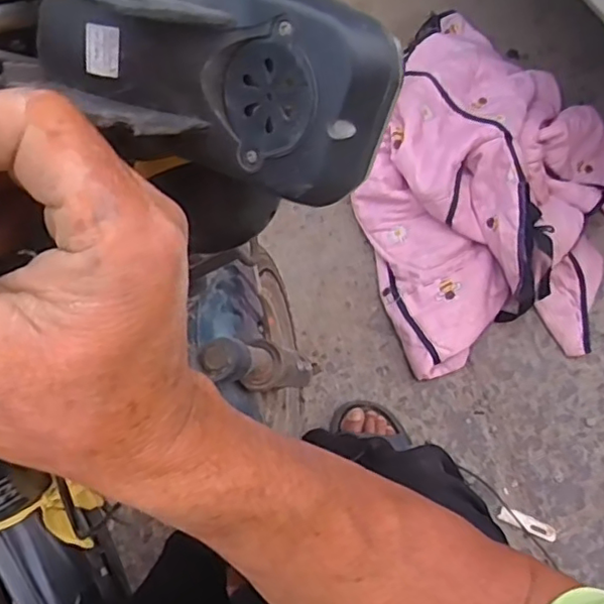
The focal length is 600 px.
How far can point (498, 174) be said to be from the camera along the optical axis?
0.90 metres

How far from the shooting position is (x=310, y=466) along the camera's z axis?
0.25m

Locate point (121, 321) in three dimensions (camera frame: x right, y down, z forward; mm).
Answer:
(-48, 5, 166)

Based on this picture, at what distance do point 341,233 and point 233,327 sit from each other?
1.654 feet

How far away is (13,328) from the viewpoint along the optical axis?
0.528 ft

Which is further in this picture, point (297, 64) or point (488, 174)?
point (488, 174)

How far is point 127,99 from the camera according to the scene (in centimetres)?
19.9

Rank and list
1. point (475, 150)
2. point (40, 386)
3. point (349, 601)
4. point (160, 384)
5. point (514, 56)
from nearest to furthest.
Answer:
1. point (40, 386)
2. point (160, 384)
3. point (349, 601)
4. point (475, 150)
5. point (514, 56)

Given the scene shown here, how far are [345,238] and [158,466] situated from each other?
86.5 cm

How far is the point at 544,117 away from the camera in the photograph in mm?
976

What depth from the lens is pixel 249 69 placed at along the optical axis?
204 millimetres

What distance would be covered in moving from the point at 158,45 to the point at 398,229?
2.625ft

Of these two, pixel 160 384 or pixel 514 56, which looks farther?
pixel 514 56

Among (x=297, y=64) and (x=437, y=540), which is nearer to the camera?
(x=297, y=64)

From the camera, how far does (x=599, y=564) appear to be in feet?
2.80

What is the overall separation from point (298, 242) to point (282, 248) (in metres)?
0.03

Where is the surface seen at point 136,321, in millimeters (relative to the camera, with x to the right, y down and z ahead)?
(-45, 5, 168)

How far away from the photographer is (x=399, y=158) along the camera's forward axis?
940 millimetres

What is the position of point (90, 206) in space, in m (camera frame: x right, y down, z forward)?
(-0.054, -0.025, 0.156)

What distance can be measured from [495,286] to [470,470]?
28.3 centimetres

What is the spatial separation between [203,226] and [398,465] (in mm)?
241

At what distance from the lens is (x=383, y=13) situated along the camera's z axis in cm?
118.5

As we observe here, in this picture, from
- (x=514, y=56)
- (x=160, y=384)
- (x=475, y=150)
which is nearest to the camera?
(x=160, y=384)
